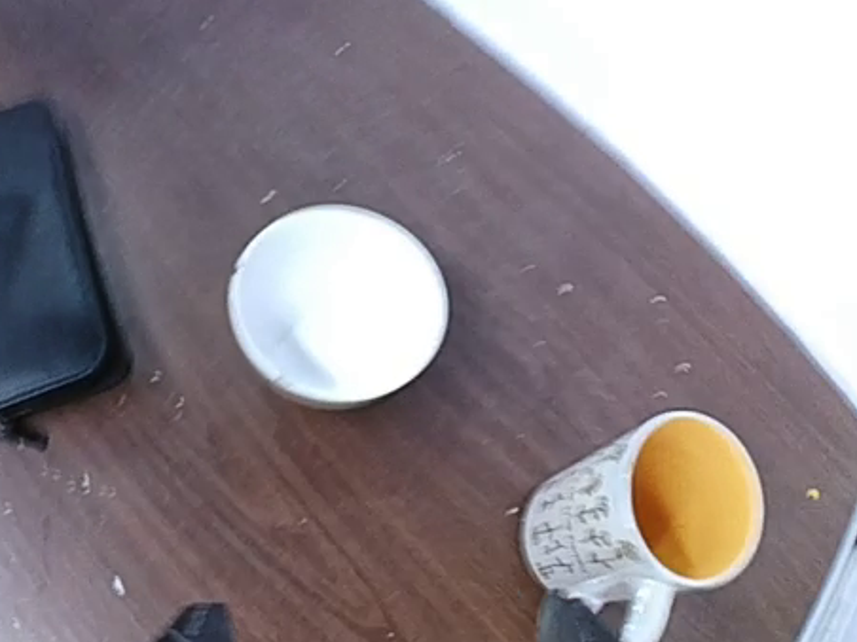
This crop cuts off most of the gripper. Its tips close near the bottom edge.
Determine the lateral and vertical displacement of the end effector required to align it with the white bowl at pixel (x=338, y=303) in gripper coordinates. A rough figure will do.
left by 0.03 m, down by 0.08 m
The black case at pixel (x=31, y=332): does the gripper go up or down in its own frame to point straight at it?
down
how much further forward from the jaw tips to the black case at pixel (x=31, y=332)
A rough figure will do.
0.23 m
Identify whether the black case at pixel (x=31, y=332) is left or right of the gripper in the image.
left
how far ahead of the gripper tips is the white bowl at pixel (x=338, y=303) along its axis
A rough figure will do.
0.30 m
